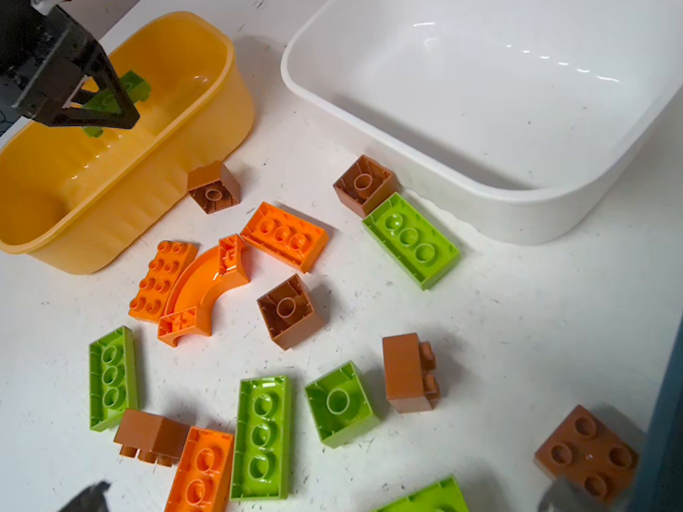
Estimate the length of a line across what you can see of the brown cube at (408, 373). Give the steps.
Real span ≈ 2.6 cm
Edges: (385, 376), (433, 370)
Span in the image = √((433 − 385)² + (376 − 370)²) = 48 px
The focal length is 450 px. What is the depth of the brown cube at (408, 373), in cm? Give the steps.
Depth = focal length × real span / span in the image = 450 × 2.6 / 48 = 24.4 cm
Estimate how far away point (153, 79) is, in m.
0.47
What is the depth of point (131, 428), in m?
0.27
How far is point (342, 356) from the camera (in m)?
0.28
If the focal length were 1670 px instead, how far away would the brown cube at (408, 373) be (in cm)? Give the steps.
Depth = focal length × real span / span in the image = 1670 × 2.6 / 48 = 90.5 cm
